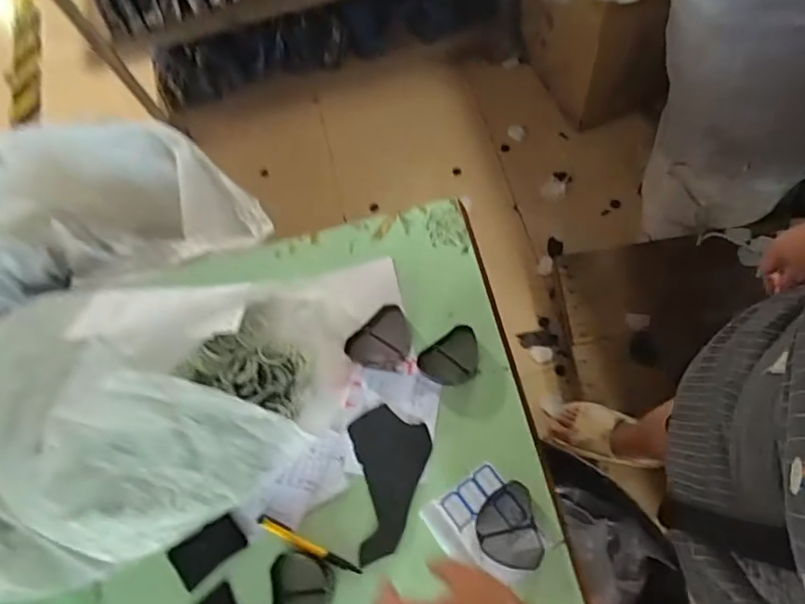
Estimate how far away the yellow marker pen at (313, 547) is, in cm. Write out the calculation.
Edges: (259, 519), (354, 573)
Physical size across the view ≈ 12.4 cm
Apparent size = sqrt((354 - 259)^2 + (573 - 519)^2) = 109 px
Focal length ≈ 540 px
Depth = focal length * physical size / apparent size = 540 * 12.4 / 109 = 61.4 cm
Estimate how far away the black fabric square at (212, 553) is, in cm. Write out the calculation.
Edges: (176, 574), (243, 529)
Physical size across the view ≈ 9.2 cm
Apparent size = sqrt((243 - 176)^2 + (574 - 529)^2) = 81 px
Depth = focal length * physical size / apparent size = 540 * 9.2 / 81 = 61.3 cm
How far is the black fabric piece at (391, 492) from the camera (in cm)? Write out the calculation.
Edges: (381, 404), (393, 554)
Physical size across the view ≈ 17.9 cm
Apparent size = sqrt((393 - 381)^2 + (554 - 404)^2) = 150 px
Depth = focal length * physical size / apparent size = 540 * 17.9 / 150 = 64.4 cm
